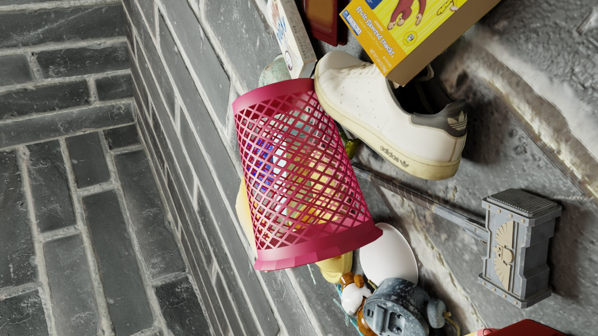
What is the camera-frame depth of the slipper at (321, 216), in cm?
73.4
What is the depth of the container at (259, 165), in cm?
90.5
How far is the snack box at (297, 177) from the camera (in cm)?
76.6
